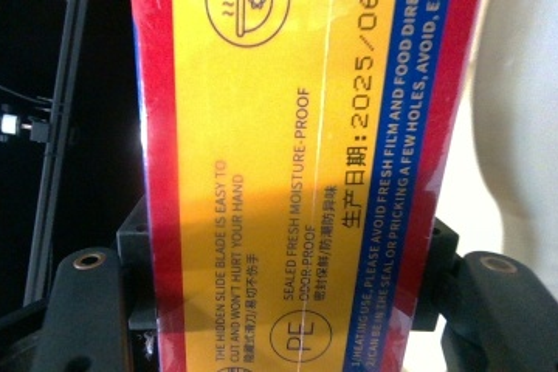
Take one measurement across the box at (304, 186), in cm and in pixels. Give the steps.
True size ≈ 5.6 cm
Edges: (148, 186), (439, 186)
Size in the image = 439 - 148 = 291 px
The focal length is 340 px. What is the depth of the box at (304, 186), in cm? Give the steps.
Distance = focal length × true size / size in the image = 340 × 5.6 / 291 = 6.5 cm
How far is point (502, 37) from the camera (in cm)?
26.2
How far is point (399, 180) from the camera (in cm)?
6.4
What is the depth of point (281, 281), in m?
0.072
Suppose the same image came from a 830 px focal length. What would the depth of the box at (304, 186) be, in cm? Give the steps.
Distance = focal length × true size / size in the image = 830 × 5.6 / 291 = 16.0 cm
